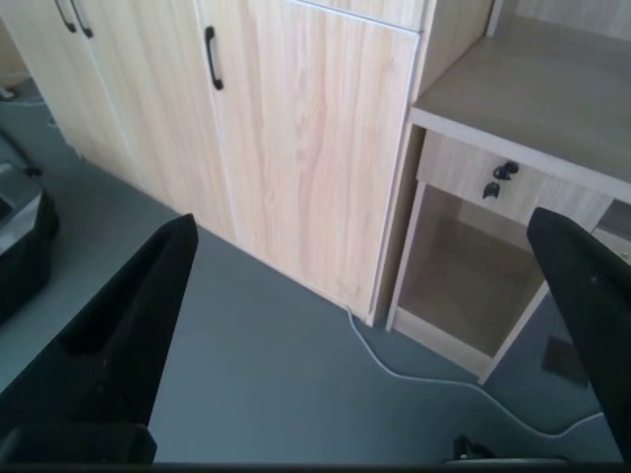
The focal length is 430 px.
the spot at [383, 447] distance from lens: 96 cm
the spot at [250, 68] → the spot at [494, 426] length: 94 cm
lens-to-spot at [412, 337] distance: 111 cm
